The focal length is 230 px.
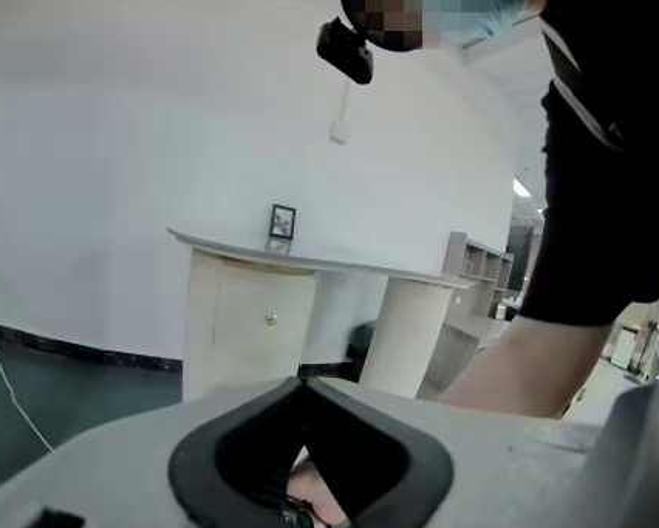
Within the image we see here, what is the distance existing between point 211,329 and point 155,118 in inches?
36.23

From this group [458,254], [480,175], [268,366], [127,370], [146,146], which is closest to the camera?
[268,366]

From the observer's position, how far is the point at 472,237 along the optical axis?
1772 millimetres

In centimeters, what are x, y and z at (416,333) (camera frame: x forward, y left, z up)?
(94.7, -37.2, -29.1)

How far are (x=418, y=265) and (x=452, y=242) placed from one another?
34.3cm

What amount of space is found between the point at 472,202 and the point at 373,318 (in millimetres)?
1228

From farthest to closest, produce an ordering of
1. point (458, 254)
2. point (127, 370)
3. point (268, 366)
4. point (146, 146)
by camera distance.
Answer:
point (458, 254) → point (127, 370) → point (146, 146) → point (268, 366)

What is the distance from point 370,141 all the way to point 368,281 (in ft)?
2.57

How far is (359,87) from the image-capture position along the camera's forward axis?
1.12 meters

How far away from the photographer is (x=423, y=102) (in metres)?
1.34

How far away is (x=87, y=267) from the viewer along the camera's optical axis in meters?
0.70

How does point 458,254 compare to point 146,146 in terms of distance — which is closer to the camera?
point 146,146

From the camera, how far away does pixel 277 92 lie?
944 mm

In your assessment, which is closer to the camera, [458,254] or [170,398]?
[170,398]

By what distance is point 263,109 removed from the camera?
3.062ft

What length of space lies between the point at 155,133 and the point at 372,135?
1079mm

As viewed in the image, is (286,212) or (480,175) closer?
(286,212)

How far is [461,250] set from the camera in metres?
1.53

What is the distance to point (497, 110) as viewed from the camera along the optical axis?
1.76 m

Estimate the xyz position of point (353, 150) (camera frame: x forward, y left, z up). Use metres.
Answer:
(1.172, -0.135, 0.597)

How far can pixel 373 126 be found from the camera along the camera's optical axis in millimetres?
1200

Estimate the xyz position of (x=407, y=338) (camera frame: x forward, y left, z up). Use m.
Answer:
(0.956, -0.335, -0.313)

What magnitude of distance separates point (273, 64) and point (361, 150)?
2.063ft
